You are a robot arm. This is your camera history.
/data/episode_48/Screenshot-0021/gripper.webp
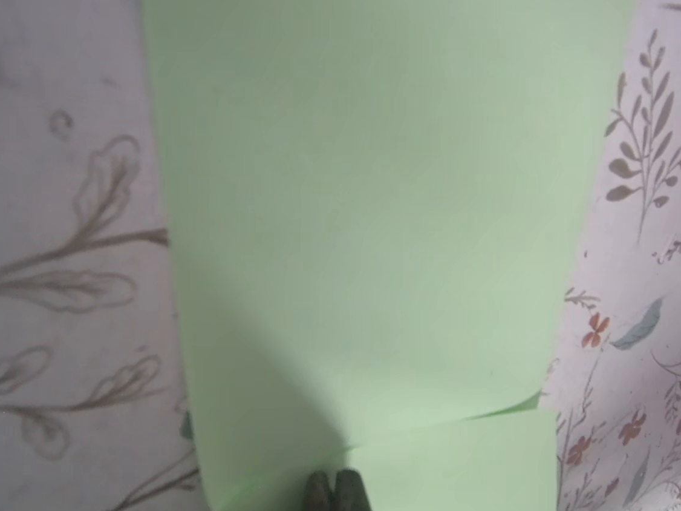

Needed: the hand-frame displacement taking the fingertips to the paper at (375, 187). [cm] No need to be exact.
right by 1, up by 6 and forward by 2
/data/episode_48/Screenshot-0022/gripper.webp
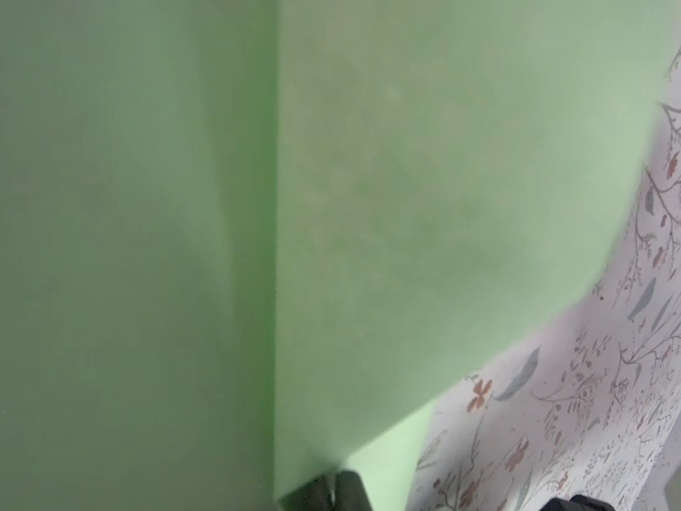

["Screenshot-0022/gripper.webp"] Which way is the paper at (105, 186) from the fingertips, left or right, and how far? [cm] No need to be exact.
left by 3
